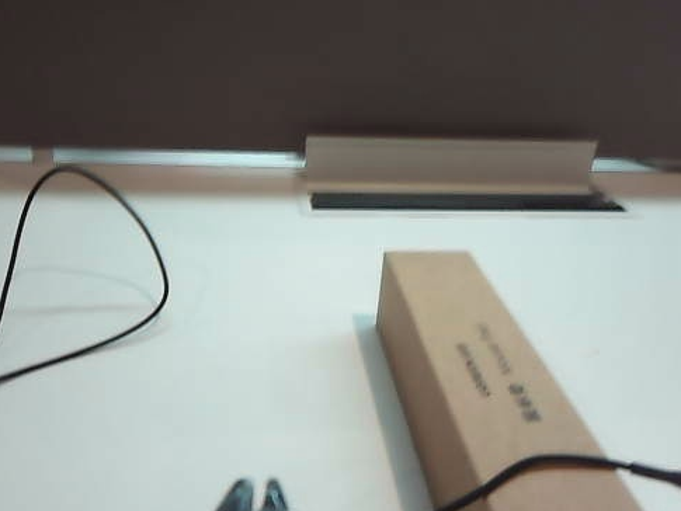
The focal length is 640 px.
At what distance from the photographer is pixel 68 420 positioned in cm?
39.2

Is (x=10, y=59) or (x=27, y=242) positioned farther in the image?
(x=10, y=59)

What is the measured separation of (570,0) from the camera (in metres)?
0.76

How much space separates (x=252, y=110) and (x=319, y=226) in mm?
200

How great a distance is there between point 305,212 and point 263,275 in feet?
0.51

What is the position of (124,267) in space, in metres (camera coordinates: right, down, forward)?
(-0.194, 0.011, 0.567)

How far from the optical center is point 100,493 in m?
0.34

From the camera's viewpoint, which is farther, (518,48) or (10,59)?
(518,48)

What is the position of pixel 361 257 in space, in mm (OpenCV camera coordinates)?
(20, 2, 619)

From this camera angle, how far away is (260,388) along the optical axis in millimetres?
434

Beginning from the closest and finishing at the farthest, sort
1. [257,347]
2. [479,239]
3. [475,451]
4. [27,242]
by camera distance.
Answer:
[475,451], [257,347], [27,242], [479,239]

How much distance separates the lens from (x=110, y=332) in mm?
478

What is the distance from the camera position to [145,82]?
0.74 metres

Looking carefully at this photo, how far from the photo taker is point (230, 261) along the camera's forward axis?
0.59 m

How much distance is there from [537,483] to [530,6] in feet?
2.05

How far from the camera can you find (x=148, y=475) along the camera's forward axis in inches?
14.13

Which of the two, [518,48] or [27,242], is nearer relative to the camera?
[27,242]

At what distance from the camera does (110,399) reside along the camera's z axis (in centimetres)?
41.2

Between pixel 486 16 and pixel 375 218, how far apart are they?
27.7 centimetres

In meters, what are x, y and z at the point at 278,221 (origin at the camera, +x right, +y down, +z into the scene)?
(-0.067, -0.037, 0.684)

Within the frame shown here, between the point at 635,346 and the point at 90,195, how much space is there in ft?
1.85

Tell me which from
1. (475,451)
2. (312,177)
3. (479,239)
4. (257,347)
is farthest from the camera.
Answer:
(312,177)

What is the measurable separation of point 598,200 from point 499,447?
57.9 centimetres
